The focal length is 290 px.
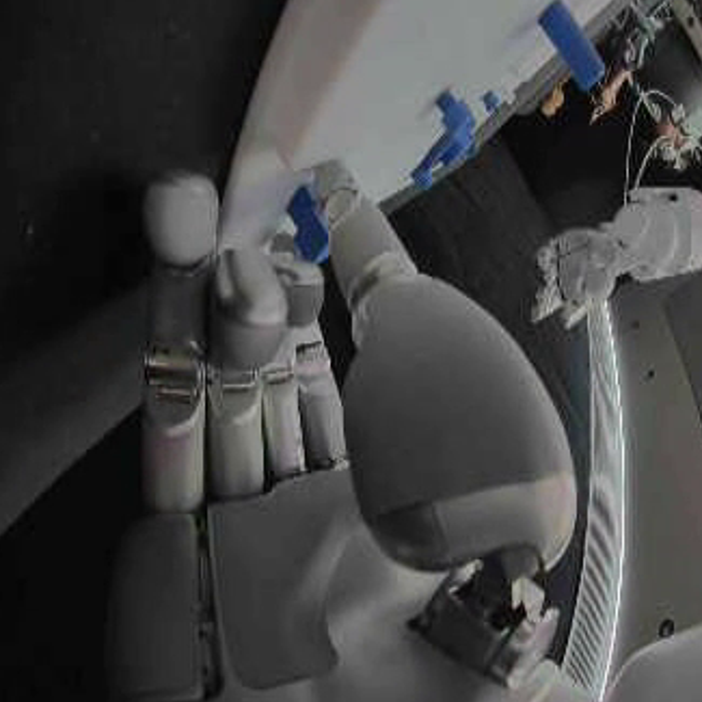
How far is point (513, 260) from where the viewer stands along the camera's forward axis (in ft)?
4.806

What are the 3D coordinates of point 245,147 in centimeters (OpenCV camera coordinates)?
(-3.4, -5.0, 7.8)

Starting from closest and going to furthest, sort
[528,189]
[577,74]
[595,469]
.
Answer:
[577,74] → [595,469] → [528,189]

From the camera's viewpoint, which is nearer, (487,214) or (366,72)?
(366,72)

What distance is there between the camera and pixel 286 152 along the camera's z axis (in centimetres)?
7.2

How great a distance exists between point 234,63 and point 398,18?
4.1 centimetres

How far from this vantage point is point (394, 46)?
0.175 feet

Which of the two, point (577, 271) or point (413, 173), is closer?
point (413, 173)

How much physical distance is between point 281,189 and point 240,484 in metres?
0.094

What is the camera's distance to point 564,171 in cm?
202.4

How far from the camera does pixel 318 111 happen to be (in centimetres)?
6.1

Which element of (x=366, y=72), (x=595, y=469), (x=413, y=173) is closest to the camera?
(x=366, y=72)

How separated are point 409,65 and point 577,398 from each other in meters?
2.010

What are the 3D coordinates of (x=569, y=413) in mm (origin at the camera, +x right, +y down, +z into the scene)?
(1211, 321, 1357)

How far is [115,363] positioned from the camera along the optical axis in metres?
0.128

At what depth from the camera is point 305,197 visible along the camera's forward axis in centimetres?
12.1

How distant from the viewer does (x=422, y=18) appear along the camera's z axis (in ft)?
0.159

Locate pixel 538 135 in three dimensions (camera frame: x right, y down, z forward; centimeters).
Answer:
(173.8, -152.4, 200.8)

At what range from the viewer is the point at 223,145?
7.7 cm

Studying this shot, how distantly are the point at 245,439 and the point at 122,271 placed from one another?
0.065 metres

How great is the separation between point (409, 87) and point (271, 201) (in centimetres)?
6.8

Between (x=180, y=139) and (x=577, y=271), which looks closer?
(x=180, y=139)

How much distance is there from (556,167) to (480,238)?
1711mm
